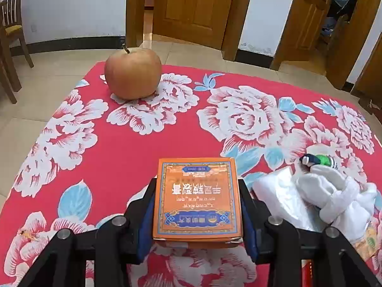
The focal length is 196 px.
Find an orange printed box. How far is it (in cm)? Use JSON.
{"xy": [197, 199], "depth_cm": 9.4}
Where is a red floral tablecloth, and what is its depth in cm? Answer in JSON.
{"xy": [126, 152], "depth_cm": 17.8}
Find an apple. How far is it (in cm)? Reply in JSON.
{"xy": [133, 72], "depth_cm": 19.9}
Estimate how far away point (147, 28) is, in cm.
195.3
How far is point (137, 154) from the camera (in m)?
0.179
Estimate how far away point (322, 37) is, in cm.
269.0
